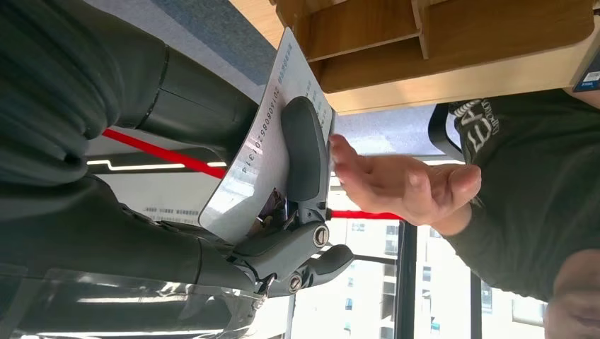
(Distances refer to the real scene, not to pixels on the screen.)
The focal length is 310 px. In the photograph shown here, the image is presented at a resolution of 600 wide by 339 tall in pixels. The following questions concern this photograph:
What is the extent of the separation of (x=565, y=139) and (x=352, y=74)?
24.30 inches

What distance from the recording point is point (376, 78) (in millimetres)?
264

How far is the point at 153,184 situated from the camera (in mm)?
4120

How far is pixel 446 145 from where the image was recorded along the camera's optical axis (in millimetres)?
987

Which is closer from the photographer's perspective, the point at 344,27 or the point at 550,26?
the point at 550,26

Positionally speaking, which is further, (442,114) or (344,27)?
(442,114)

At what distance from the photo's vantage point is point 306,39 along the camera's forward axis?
27.7cm

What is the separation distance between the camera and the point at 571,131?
0.629 metres

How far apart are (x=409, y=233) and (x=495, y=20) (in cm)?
350.2

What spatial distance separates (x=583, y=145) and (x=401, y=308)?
3.049m

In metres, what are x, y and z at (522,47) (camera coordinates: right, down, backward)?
(0.154, -0.087, -0.207)

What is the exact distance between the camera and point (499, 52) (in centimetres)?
21.5

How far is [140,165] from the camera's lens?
4232 millimetres

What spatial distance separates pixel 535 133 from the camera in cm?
66.7

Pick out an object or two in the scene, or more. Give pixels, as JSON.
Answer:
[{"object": "ID card", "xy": [265, 149]}]

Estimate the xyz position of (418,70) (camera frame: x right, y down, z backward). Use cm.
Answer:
(9.7, -8.4, -24.5)
